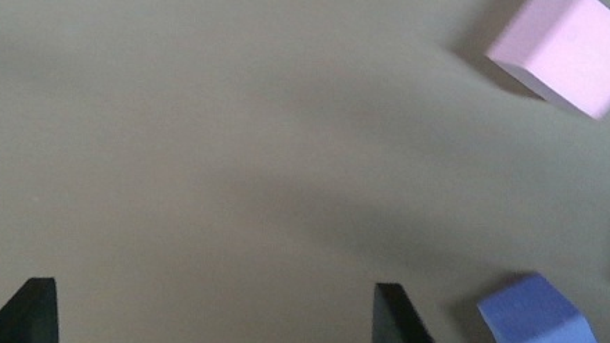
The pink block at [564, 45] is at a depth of 0.345 m.
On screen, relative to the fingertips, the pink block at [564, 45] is higher.
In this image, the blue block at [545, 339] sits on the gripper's right.
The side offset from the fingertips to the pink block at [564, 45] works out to 0.214 m to the right.
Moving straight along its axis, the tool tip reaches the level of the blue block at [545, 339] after 0.218 m.
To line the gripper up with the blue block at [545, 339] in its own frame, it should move 0.228 m to the right and 0.129 m down.
